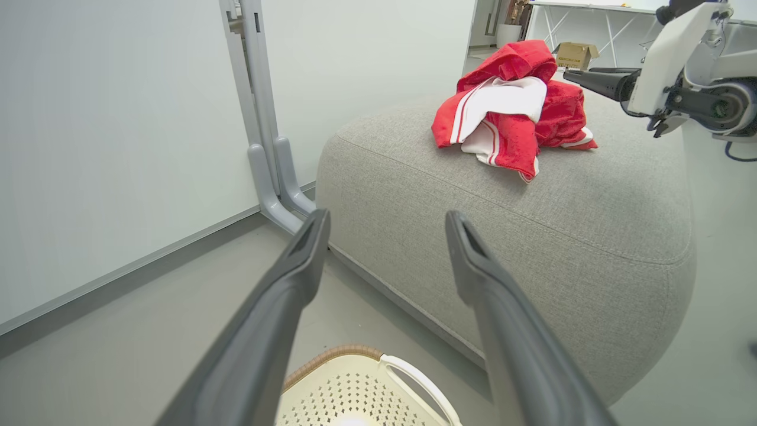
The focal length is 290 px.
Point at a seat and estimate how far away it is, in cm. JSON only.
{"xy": [532, 201], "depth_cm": 33.4}
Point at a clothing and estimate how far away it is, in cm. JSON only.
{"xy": [508, 113], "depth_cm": 34.5}
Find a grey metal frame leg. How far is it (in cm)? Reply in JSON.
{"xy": [270, 145], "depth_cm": 70.2}
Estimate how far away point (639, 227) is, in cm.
29.7
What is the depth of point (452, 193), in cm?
37.3
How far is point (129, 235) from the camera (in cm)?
53.8
